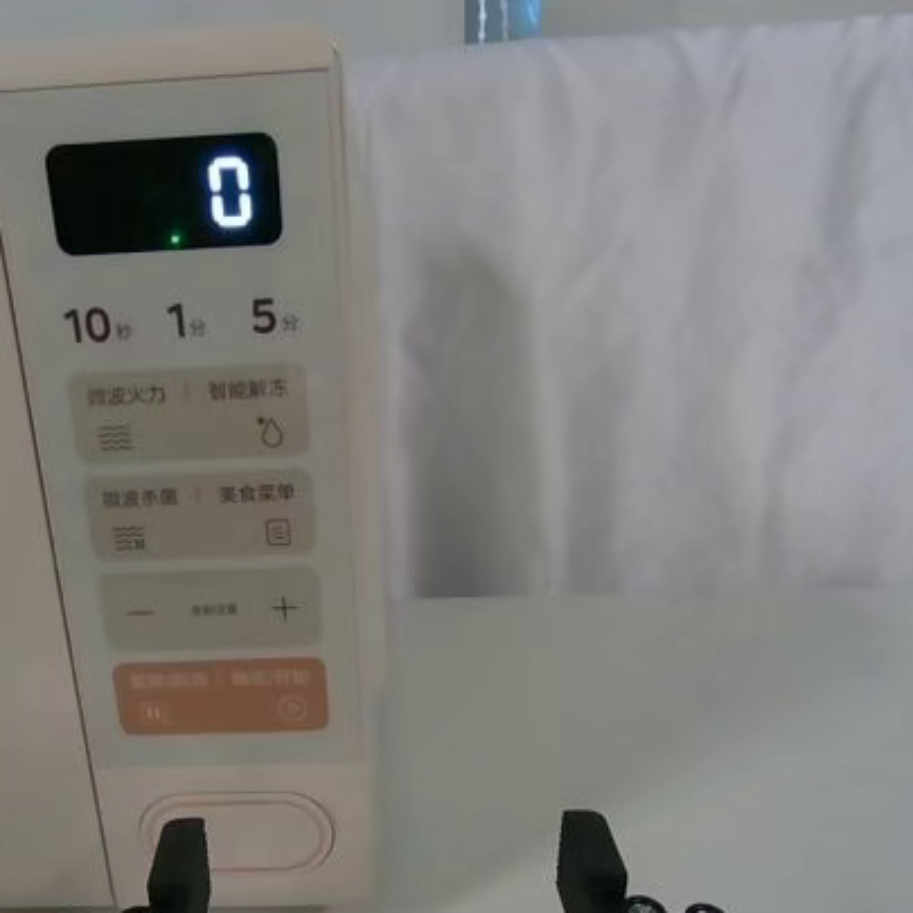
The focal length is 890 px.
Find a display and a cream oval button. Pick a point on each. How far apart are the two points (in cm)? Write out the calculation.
Display: at (199, 190), depth ≈ 19.9 cm
Cream oval button: at (260, 832), depth ≈ 26.1 cm
Difference in the image plane ≈ 16.5 cm
Depth difference = 26.1 − 19.9 = 6.2 cm
Straight-line distance = √(difference in the image plane² + depth difference²) = √(16.5² + 6.2²) = 17.6 cm
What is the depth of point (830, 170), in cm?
50.0
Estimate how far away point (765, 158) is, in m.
0.50
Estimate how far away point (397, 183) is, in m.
0.52
